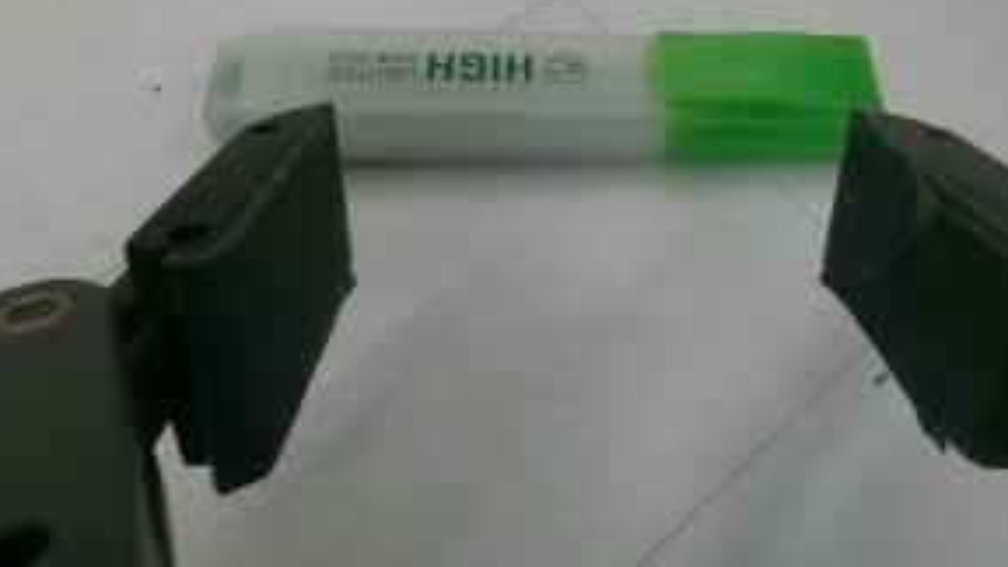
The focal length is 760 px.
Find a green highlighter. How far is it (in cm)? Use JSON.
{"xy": [544, 96], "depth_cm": 13.4}
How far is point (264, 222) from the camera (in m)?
0.083
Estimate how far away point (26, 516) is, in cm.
5.3
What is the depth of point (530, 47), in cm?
13.8
